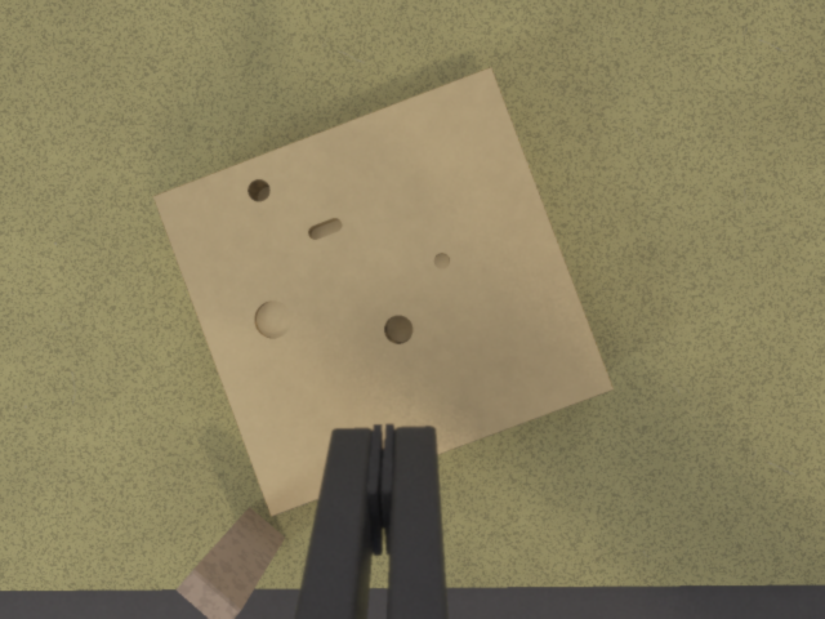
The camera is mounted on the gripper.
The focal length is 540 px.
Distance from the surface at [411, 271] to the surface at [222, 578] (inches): 5.3
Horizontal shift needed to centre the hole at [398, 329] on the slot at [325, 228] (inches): 2.0
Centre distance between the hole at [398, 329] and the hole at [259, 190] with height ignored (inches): 3.2
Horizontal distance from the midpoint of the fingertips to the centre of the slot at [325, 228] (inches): 3.1
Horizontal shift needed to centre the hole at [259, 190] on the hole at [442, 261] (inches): 3.2
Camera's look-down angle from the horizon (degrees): 89
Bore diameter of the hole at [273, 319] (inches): 0.6
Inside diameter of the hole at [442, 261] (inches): 0.3
